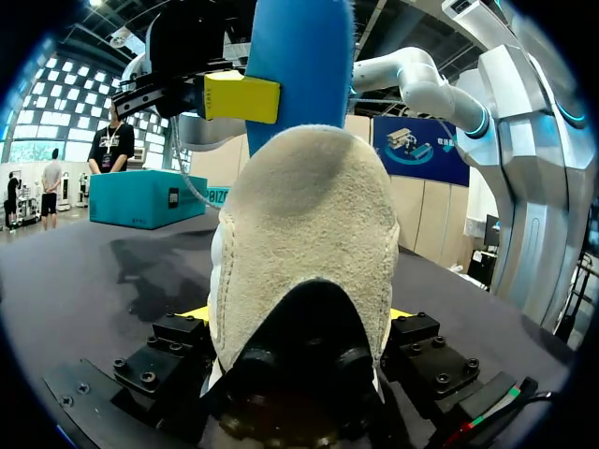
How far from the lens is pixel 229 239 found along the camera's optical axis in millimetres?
61

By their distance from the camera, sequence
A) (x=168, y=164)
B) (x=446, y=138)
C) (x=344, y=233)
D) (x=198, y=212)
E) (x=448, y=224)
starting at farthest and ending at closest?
(x=168, y=164)
(x=448, y=224)
(x=446, y=138)
(x=198, y=212)
(x=344, y=233)

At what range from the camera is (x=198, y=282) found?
0.197 meters

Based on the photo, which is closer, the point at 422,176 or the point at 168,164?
the point at 422,176

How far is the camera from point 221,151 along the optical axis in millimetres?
2364

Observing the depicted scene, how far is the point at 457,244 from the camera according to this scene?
2.104 metres

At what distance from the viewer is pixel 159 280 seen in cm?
17.8

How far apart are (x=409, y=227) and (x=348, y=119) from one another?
1.503 m

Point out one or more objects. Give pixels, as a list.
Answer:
- insole (299, 55)

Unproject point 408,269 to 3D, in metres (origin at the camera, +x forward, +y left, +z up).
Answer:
(0.303, -0.194, -0.071)

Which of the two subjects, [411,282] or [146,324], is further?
[411,282]

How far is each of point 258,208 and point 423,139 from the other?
6.879ft

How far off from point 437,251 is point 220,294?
111.66 inches

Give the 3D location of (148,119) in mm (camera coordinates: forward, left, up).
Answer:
(4392, 4959, 3651)

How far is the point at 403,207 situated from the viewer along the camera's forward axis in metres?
2.166

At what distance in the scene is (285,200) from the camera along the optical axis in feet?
0.196

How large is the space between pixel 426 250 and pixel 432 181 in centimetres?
106.8

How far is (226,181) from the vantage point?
8.024ft
